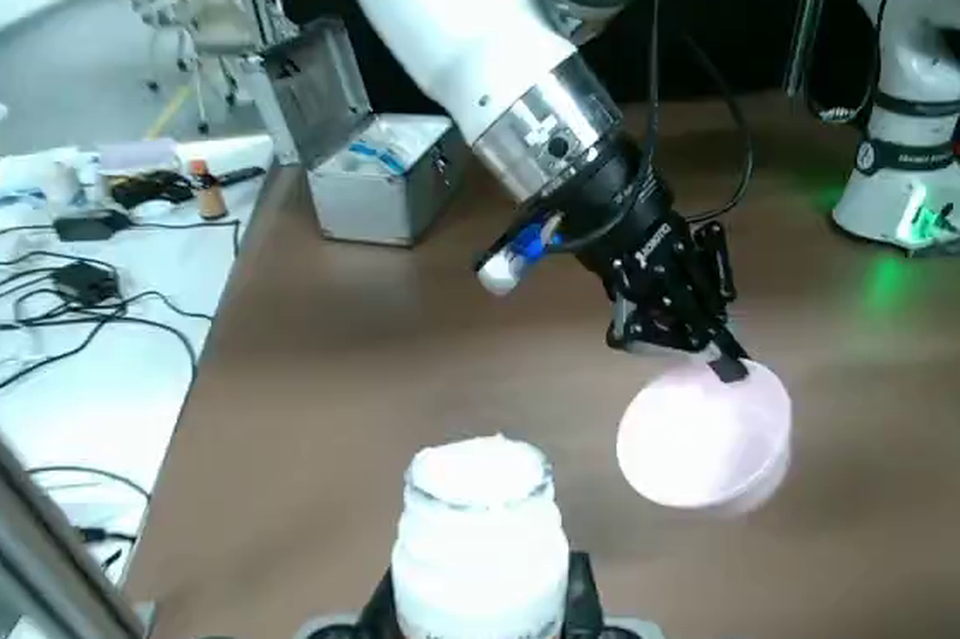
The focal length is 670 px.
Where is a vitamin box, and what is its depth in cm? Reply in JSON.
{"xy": [480, 593], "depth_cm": 11.1}
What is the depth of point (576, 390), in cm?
76.5
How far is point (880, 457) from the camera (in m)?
0.672
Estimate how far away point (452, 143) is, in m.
1.115
